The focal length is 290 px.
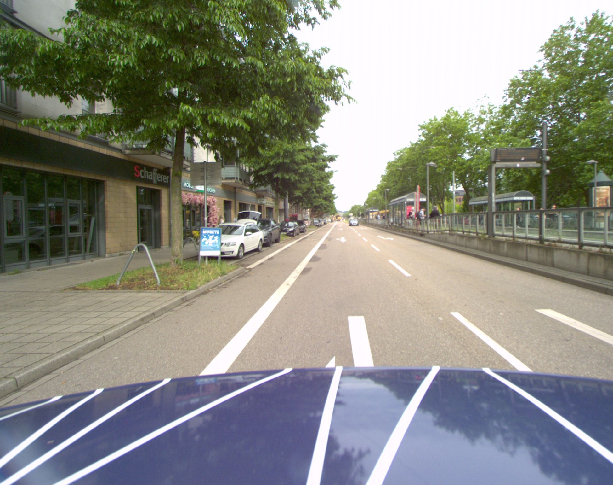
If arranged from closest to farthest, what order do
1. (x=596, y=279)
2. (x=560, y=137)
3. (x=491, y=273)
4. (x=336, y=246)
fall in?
(x=596, y=279) < (x=491, y=273) < (x=336, y=246) < (x=560, y=137)

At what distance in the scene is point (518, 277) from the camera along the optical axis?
6857 millimetres

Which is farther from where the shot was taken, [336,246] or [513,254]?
[336,246]

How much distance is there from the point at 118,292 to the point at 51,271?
4.90m

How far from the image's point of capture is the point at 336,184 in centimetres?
5225

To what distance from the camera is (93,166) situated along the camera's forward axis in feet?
36.3

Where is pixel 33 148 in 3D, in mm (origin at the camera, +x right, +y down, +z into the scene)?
(-7761, -2749, 9099)

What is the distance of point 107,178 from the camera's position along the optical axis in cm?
1180

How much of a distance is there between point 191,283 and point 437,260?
822cm

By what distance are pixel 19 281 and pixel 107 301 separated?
13.6 feet

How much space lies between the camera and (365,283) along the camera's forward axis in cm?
738

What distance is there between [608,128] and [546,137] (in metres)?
6.16

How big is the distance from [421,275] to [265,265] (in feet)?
19.1

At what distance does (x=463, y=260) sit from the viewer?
9.91 m

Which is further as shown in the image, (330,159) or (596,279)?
(330,159)

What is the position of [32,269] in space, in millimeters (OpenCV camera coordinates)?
(-8198, 758, 9859)

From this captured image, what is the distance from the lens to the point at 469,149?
46933 millimetres

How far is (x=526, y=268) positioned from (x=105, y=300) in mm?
10115

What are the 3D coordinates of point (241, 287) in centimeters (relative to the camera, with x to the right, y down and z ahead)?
(-161, 115, 778)

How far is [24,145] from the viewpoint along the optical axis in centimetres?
884

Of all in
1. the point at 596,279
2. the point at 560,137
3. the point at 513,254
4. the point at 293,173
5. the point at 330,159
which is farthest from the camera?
the point at 560,137

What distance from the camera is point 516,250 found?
788 cm

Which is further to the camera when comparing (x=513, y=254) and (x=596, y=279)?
(x=513, y=254)
